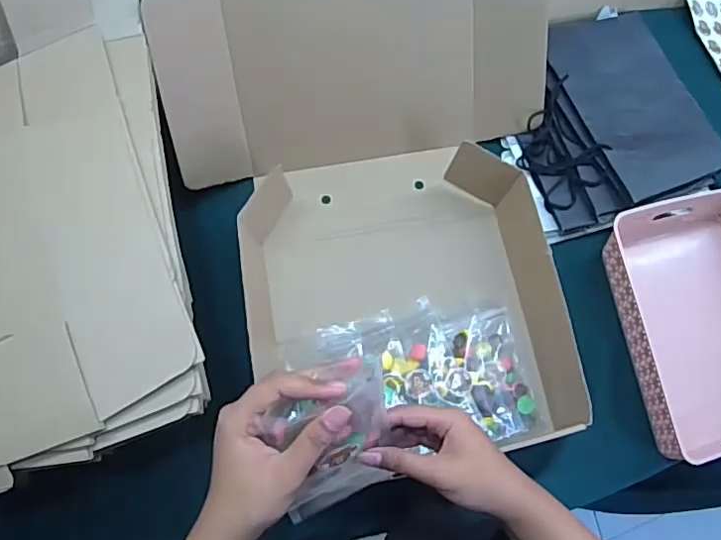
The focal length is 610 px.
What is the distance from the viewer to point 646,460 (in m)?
0.683

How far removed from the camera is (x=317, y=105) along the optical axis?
2.475 feet

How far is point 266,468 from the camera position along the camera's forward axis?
364mm

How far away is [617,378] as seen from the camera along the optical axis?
71.2 cm

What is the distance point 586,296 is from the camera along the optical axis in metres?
0.744

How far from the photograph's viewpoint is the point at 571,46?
0.821 m

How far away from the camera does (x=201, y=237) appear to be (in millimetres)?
726

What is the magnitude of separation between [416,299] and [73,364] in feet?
1.330

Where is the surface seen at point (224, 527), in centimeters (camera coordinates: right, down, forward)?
(-8.7, 16.9, 36.4)

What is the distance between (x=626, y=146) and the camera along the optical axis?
2.499ft

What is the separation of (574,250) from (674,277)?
0.178 m

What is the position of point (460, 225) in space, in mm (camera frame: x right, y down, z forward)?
(126, -56, 762)

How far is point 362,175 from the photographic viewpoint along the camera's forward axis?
797 mm

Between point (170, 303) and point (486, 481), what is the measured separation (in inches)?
11.01

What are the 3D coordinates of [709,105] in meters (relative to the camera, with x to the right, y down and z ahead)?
(0.543, -0.239, 0.805)
